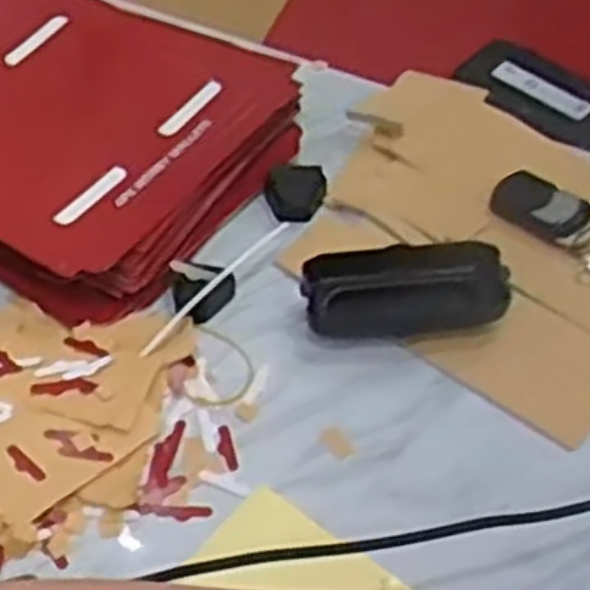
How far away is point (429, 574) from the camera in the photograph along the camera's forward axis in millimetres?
502

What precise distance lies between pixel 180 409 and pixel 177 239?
0.11 m

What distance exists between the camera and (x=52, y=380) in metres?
0.57

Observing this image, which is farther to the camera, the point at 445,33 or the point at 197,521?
the point at 445,33

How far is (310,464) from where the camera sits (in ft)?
1.79

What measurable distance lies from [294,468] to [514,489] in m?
0.11

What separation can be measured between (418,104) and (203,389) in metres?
0.25

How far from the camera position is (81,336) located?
595mm

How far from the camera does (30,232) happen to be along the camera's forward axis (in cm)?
61.1

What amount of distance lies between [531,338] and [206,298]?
18.2cm

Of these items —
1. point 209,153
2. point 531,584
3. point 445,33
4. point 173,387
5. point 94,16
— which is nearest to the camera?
point 531,584

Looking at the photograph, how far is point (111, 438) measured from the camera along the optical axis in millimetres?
545

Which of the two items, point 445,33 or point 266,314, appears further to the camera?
point 445,33

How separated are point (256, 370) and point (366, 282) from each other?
0.08 metres

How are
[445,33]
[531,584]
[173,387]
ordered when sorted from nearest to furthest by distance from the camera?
[531,584]
[173,387]
[445,33]

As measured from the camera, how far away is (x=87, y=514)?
52.4 centimetres

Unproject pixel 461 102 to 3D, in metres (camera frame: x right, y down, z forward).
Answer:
(0.108, -0.126, 0.716)

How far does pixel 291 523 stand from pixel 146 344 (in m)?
0.14

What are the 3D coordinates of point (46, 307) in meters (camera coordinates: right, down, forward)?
(-0.146, 0.007, 0.617)

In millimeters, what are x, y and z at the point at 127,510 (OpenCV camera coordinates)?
(-85, 109, 528)

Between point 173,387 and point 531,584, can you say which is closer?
point 531,584

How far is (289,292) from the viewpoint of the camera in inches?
24.49

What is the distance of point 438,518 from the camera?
53.4 cm
